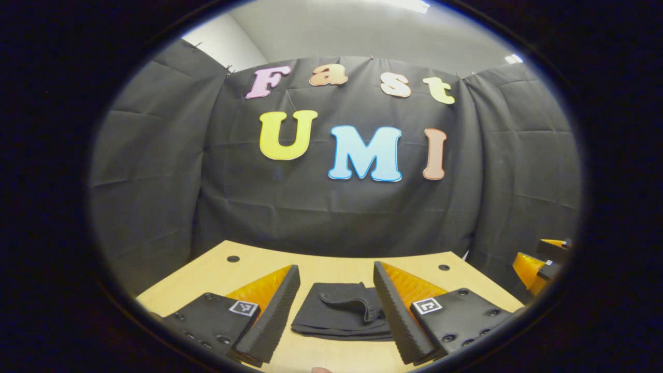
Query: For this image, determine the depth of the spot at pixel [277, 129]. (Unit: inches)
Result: Around 37.7 inches
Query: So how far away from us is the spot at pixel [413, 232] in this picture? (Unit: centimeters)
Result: Around 92.1 centimeters
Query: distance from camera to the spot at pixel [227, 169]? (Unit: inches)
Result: Around 41.1 inches
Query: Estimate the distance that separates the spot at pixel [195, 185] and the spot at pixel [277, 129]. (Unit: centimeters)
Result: Around 91.8 centimeters
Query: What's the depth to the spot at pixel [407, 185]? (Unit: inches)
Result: Around 35.2 inches
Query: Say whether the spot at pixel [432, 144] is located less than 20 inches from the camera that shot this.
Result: No
